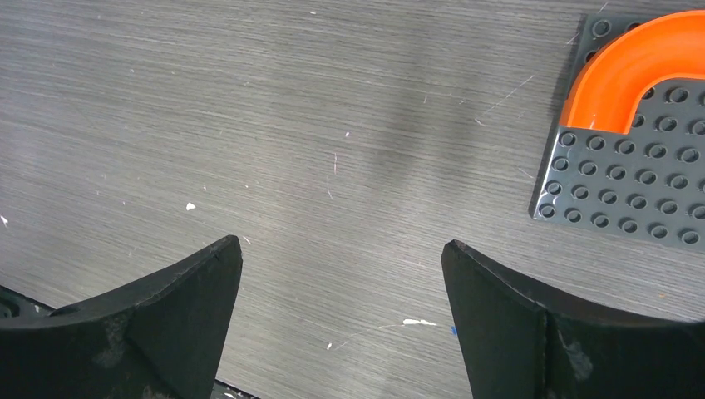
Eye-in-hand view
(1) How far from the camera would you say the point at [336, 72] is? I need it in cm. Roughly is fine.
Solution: 27 centimetres.
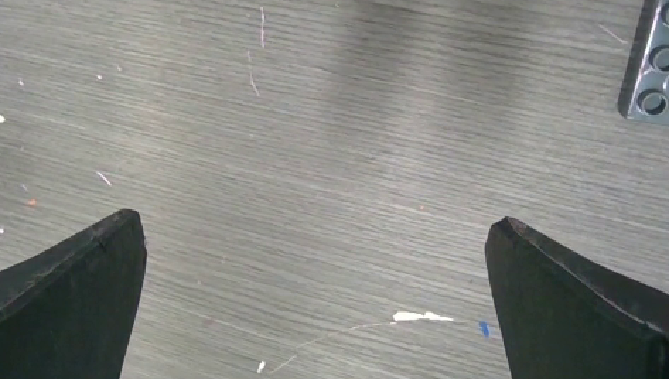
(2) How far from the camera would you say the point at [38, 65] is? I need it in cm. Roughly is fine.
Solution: 29 centimetres.
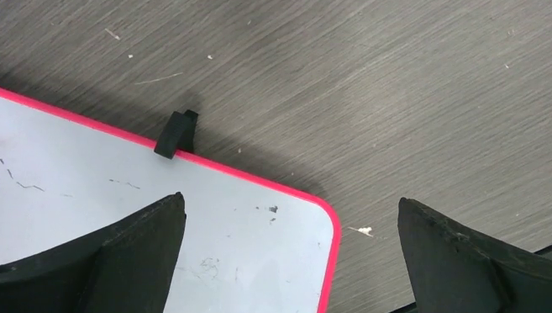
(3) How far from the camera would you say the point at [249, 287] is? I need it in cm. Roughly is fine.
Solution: 24 centimetres.
